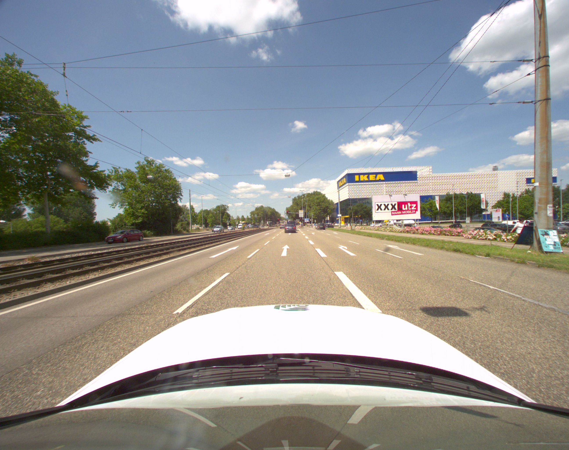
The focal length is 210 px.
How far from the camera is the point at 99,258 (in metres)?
10.3

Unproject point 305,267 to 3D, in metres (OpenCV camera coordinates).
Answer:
(0.57, 1.47, 7.31)

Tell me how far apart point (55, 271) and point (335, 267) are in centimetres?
992

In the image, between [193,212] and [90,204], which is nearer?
[90,204]

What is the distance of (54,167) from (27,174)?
4203mm

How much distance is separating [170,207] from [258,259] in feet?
135

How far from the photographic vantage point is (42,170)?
23.9m

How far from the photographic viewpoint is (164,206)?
130ft

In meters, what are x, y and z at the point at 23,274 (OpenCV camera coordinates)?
(-8.96, 1.70, 7.19)

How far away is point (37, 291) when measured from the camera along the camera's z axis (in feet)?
17.2

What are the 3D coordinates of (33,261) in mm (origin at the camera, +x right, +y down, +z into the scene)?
(-12251, 1790, 10227)

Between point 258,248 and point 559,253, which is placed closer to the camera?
point 559,253

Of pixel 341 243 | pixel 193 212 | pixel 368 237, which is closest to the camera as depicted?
pixel 341 243

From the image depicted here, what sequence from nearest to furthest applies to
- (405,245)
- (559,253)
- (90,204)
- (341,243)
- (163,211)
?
(559,253) → (405,245) → (341,243) → (90,204) → (163,211)

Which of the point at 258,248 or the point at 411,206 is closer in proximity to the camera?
the point at 258,248

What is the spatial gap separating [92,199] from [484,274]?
38.7m

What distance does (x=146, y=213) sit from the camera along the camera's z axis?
39595 mm

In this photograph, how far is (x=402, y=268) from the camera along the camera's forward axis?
269 inches

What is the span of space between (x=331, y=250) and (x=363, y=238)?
9.83 metres

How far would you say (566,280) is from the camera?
527 centimetres

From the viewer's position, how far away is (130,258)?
1078 cm

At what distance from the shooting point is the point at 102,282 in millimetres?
5948

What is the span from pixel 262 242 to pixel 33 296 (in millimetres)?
13041
